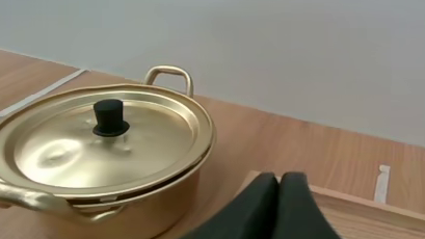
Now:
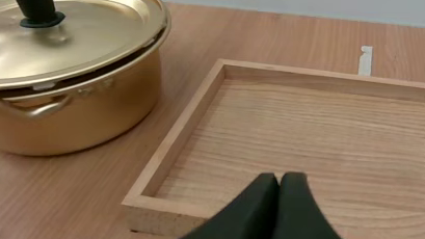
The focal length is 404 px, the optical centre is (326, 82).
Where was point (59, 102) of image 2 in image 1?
[116, 210]
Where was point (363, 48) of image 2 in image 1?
[381, 167]
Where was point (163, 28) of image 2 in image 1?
[209, 145]
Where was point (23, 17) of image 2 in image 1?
[96, 123]
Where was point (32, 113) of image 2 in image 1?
[93, 219]
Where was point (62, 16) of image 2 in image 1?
[127, 126]
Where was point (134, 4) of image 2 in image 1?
[186, 115]
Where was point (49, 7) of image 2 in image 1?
[119, 120]
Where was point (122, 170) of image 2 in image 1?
out of view
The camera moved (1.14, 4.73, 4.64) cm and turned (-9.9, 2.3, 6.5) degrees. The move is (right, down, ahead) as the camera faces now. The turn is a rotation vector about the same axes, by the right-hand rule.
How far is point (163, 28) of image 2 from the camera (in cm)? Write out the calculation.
Match in image 1: (209, 145)
Lens distortion: small
Corrected for the turn = (209, 145) rotated by (9.9, -2.3, -6.5) degrees = (197, 89)
Shift in y = 89 - 28 = 61 px
Pixels from centre = 89 - 82 = 7 px
Depth = (focal length * move down - pixels from centre * move ahead) / shift = (404 * 4.73 - 7 * 4.64) / 61 = (1910.92 - 32.48) / 61 = 1878.44 / 61 = 30.8 cm
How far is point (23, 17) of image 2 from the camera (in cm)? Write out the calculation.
Match in image 1: (96, 123)
Lens distortion: too large to triangulate
Estimated depth ~ 29.7 cm
